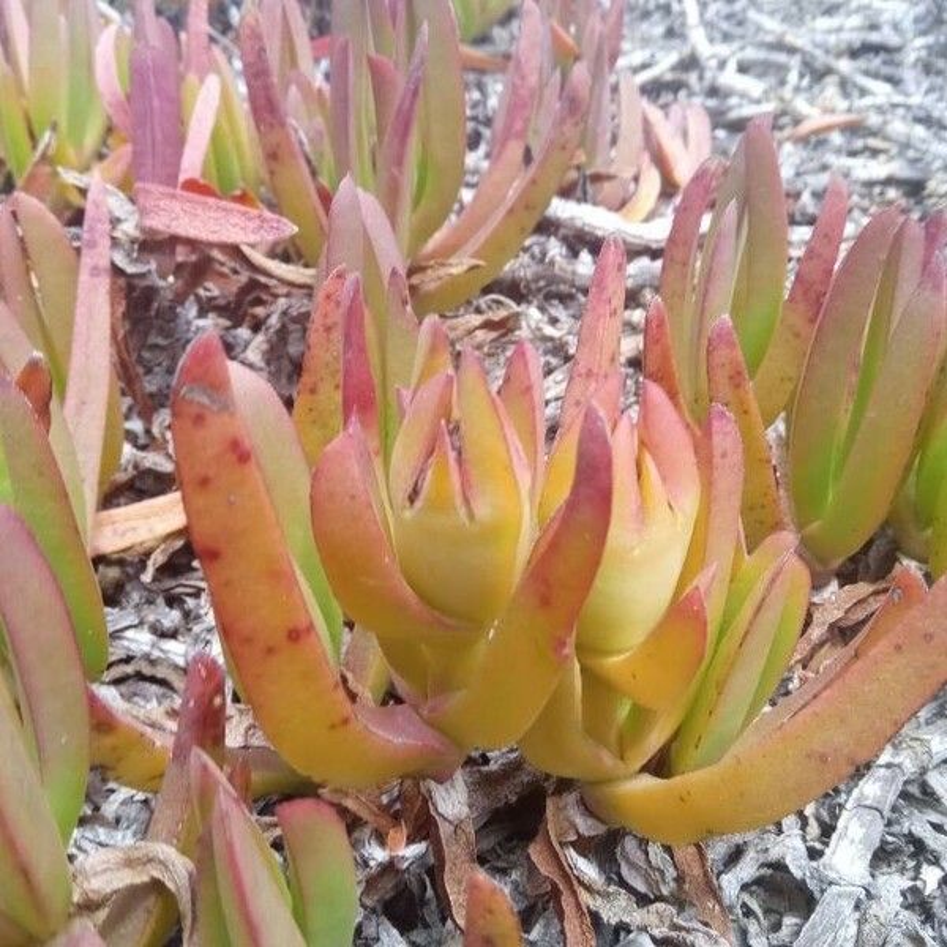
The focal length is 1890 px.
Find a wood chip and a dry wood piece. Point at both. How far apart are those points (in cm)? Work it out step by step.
Wood chip: pixel (452, 840), depth ≈ 34.1 cm
Dry wood piece: pixel (138, 524), depth ≈ 42.2 cm
Difference in the image plane ≈ 9.0 cm
Depth difference = 42.2 − 34.1 = 8.1 cm
Distance = √(difference in the image plane² + depth difference²) = √(9.0² + 8.1²) = 12.1 cm
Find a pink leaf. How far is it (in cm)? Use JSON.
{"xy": [207, 218], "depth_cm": 45.8}
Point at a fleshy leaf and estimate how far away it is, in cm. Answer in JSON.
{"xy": [276, 600], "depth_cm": 29.4}
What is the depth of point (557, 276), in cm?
54.9
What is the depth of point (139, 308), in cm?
49.3
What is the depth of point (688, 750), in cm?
33.9
